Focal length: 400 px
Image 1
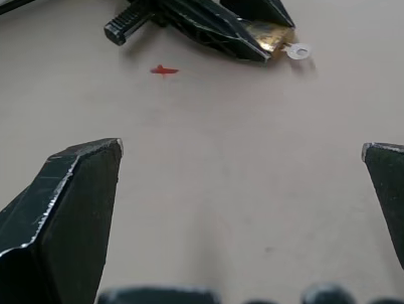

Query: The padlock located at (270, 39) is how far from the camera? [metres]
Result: 0.214 m
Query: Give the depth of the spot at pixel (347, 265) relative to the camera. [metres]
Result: 0.149 m
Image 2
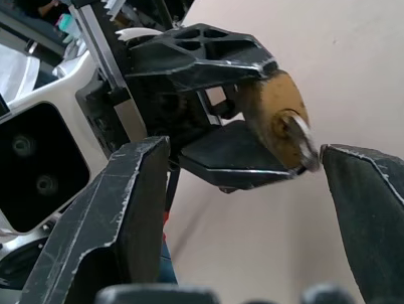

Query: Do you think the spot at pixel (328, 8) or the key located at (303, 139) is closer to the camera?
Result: the key located at (303, 139)
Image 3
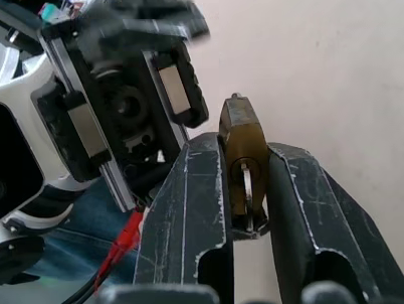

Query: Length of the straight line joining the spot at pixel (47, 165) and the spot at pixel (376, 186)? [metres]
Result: 0.147 m
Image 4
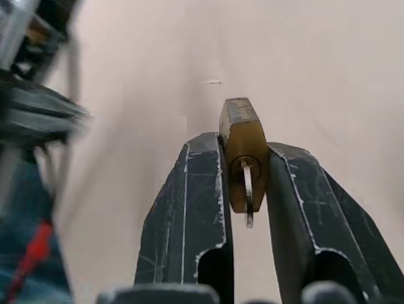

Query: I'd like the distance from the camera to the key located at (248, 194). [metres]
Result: 0.089 m
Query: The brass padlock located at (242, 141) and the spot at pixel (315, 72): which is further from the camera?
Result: the spot at pixel (315, 72)
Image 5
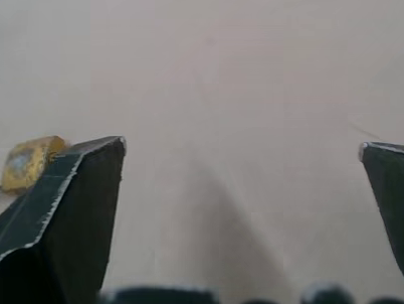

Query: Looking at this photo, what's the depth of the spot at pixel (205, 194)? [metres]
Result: 0.140 m
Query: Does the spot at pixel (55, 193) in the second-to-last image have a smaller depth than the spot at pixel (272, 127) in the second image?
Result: no
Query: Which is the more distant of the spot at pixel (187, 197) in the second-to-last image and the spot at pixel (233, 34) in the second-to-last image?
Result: the spot at pixel (233, 34) in the second-to-last image
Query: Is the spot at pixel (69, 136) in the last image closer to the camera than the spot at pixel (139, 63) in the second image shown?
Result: no
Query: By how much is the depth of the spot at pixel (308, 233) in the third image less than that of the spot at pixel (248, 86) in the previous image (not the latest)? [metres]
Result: 0.167 m
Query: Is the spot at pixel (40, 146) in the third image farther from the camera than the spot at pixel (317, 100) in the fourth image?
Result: no
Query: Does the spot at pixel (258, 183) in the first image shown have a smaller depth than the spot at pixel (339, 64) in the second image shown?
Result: yes
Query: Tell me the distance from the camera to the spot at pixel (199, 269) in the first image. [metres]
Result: 0.158 m
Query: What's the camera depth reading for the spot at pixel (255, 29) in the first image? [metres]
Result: 0.220 m
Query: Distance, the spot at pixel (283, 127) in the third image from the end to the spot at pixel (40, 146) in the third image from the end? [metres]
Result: 0.162 m
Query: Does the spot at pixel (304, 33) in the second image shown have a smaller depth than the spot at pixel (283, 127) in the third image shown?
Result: no
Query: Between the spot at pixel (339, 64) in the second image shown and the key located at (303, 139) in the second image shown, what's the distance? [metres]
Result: 0.193 m
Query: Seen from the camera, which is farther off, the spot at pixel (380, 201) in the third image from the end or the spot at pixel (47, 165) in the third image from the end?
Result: the spot at pixel (380, 201) in the third image from the end
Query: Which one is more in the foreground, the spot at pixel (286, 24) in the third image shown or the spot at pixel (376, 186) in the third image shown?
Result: the spot at pixel (376, 186) in the third image shown
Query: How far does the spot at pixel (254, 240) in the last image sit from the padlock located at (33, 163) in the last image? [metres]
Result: 0.097 m
